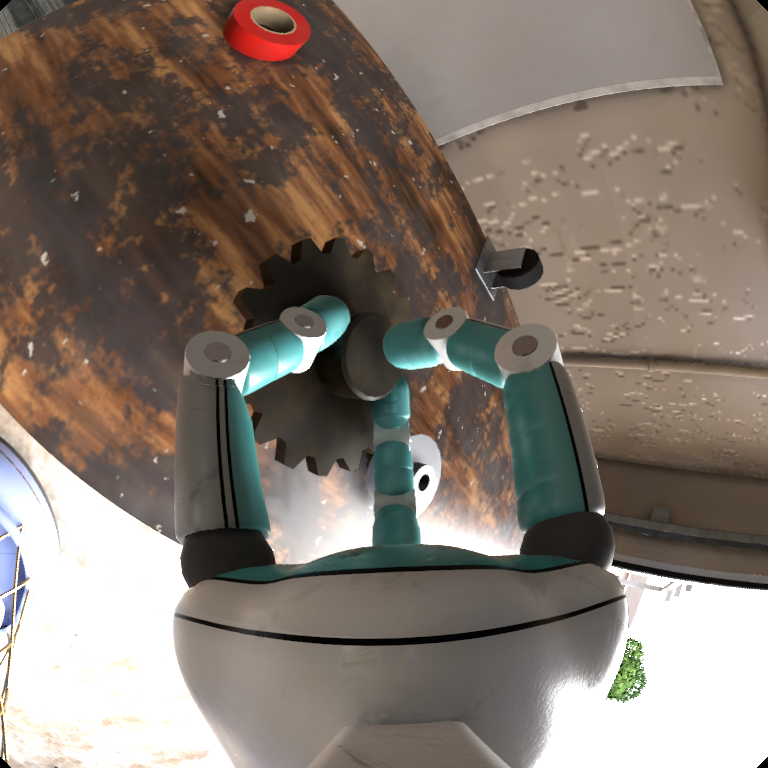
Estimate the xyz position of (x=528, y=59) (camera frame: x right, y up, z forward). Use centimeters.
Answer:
(18.1, 40.7, 22.6)

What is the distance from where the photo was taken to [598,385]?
63.9 centimetres

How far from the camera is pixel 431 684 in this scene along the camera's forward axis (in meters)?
0.02

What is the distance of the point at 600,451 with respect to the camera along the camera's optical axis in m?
0.81

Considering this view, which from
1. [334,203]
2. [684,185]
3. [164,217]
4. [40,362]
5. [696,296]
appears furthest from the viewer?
[696,296]

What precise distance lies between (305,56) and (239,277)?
198mm

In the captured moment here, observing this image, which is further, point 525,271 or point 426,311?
point 525,271

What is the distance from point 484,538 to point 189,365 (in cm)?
42.2

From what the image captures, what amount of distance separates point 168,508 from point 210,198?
16.5cm

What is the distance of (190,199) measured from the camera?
128mm

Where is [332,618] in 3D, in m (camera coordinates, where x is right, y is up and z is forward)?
(-0.005, -0.022, 0.025)

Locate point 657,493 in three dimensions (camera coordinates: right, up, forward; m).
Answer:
(0.780, -0.312, 0.648)

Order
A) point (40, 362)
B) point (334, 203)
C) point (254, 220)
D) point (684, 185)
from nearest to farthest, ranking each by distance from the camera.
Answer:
point (40, 362) → point (254, 220) → point (334, 203) → point (684, 185)

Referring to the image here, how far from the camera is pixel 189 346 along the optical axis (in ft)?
0.23

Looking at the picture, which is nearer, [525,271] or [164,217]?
[164,217]

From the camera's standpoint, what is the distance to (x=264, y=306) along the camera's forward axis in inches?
4.49

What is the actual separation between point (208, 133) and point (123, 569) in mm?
1158

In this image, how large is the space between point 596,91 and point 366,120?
314mm

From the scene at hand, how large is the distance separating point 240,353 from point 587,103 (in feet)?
1.65

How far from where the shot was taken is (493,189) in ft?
1.46

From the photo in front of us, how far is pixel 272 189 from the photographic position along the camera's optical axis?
16.0cm

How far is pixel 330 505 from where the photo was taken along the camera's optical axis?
0.21 m

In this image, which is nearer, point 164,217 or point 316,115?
point 164,217
